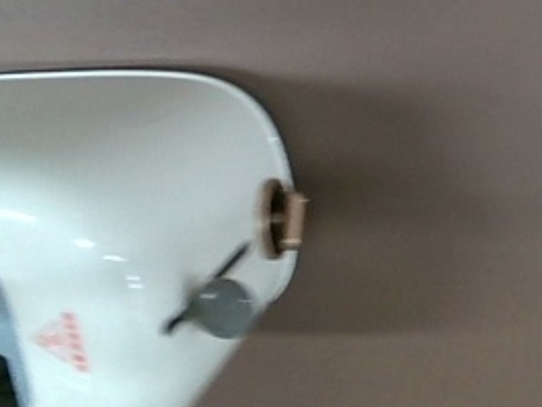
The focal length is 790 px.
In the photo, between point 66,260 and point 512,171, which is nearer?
point 66,260

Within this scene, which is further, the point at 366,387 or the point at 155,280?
the point at 366,387

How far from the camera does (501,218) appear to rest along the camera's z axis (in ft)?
1.290

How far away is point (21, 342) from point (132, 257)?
0.053 meters

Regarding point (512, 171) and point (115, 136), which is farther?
point (512, 171)

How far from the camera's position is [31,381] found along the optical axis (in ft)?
1.023

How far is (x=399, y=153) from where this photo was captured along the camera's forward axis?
399mm

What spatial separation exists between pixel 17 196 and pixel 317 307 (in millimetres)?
203

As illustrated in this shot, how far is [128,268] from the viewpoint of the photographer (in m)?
0.290

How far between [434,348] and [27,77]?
0.847ft

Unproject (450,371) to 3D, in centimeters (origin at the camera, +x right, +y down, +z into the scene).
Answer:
(10.0, 9.4, 43.5)

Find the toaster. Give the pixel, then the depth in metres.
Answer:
(31, 253), 0.289 metres

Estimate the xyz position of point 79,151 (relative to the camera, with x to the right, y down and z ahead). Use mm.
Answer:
(-68, -20, 308)

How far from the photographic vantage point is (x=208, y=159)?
0.347 m

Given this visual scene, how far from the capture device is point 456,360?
43.2cm

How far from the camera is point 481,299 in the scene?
1.356 feet

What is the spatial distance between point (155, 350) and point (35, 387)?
47mm

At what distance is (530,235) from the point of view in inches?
15.38
